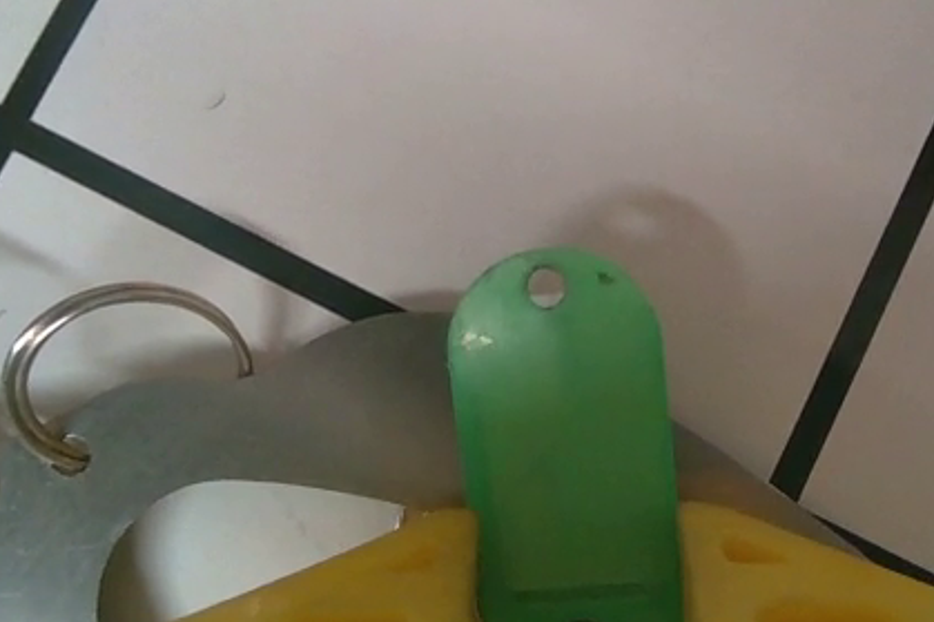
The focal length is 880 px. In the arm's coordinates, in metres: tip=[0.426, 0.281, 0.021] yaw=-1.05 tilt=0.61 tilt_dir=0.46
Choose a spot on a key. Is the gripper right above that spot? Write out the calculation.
Key: pixel (560, 460)
Where the gripper would land: (578, 559)
Gap right in the picture ~ -0.002 m
Gap up in the picture ~ 0.011 m
Picture right, in the arm's axes = (cos(yaw), sin(yaw)) = (cos(-1.05), sin(-1.05)) = (0.498, -0.867)
Picture up, in the arm's axes = (-sin(yaw), cos(yaw)) = (0.867, 0.498)
Move = gap right * picture right + gap up * picture up = -0.002 * (0.498, -0.867) + 0.011 * (0.867, 0.498) = (0.009, 0.007) m
Goal = tip + move = (0.426, 0.281) + (0.009, 0.007) = (0.435, 0.288) m
Distance to move = sqrt(0.009**2 + 0.007**2) = 0.011 m
Lined up (within 0.02 m)? 0.011 < 0.02, so yes
